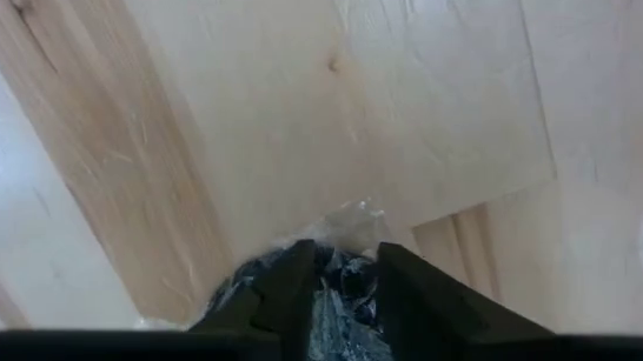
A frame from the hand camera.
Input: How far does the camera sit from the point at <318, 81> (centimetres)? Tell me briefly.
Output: Looking through the camera, the point at <318, 81> is about 10.2 centimetres away.
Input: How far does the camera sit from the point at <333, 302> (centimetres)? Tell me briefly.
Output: Looking through the camera, the point at <333, 302> is about 11.3 centimetres away.
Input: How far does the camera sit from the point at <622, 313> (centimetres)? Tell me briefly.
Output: Looking through the camera, the point at <622, 313> is about 12.2 centimetres away.
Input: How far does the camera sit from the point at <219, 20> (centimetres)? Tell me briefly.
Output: Looking through the camera, the point at <219, 20> is about 9.8 centimetres away.
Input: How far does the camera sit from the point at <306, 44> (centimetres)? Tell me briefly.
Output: Looking through the camera, the point at <306, 44> is about 9.9 centimetres away.
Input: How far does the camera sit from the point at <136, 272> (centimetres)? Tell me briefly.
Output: Looking through the camera, the point at <136, 272> is about 11.5 centimetres away.
